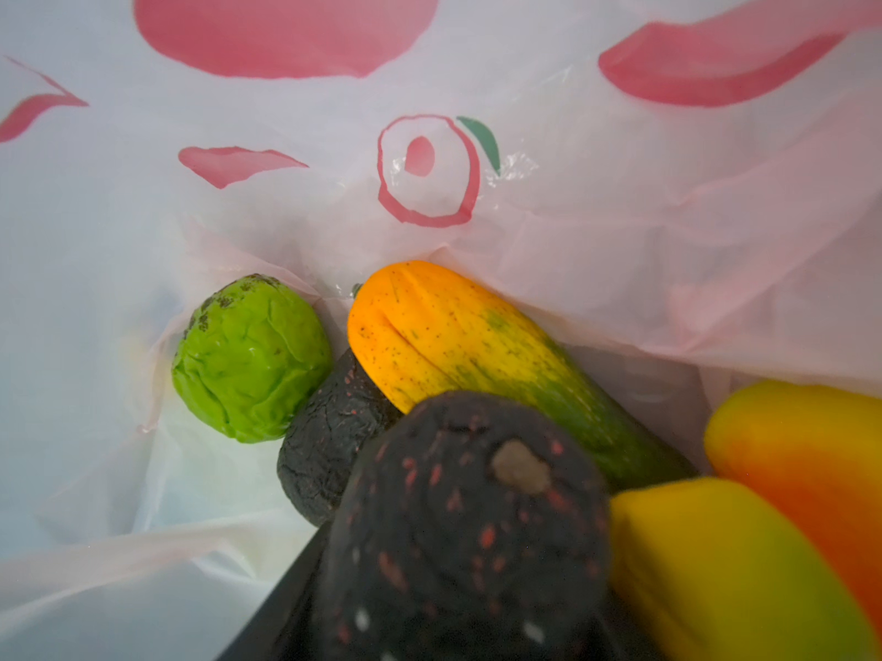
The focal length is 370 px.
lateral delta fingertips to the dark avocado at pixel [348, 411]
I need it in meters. left 0.033 meters
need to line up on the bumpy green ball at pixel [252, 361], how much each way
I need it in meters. left 0.076 meters and up 0.007 meters
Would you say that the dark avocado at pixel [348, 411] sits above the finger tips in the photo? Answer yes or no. yes
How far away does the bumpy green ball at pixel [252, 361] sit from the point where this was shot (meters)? 0.155 meters
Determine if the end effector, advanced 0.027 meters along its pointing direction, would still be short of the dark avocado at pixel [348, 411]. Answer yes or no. yes
